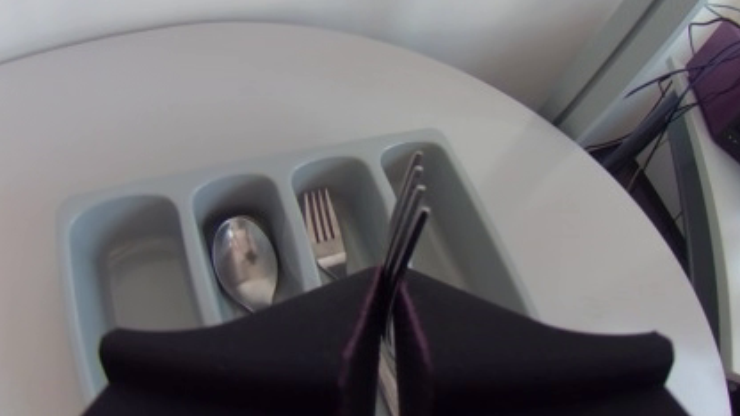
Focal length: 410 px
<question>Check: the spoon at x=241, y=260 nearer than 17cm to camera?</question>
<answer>no</answer>
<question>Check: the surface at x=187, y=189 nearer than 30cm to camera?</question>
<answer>yes</answer>
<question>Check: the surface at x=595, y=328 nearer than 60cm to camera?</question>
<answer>yes</answer>
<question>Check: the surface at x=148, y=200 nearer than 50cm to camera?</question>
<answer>yes</answer>
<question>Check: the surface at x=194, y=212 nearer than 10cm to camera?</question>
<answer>no</answer>
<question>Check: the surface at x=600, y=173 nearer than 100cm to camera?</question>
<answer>yes</answer>
